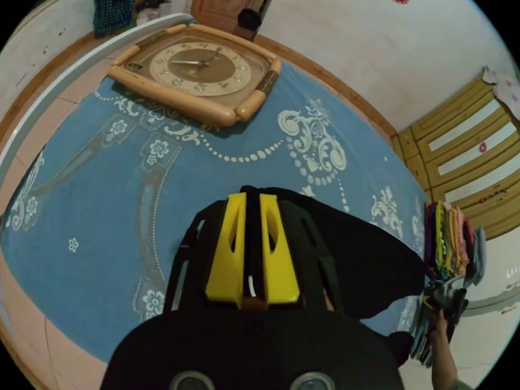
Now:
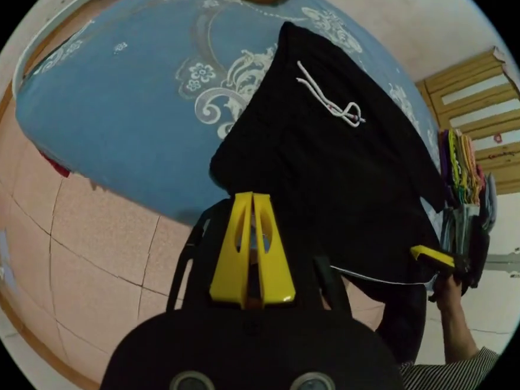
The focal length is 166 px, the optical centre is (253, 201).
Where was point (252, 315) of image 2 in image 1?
on the gripper
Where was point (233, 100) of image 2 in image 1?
hidden
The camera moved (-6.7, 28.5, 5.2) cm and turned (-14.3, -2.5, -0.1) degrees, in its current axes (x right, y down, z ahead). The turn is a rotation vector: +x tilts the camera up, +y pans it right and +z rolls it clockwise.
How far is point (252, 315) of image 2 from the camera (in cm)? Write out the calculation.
In image 1: it moves with the camera, so can't triangulate
Estimated depth ~ 5.0 cm
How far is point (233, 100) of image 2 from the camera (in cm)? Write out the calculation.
In image 1: hidden, so can't triangulate
Estimated depth ~ 20.3 cm
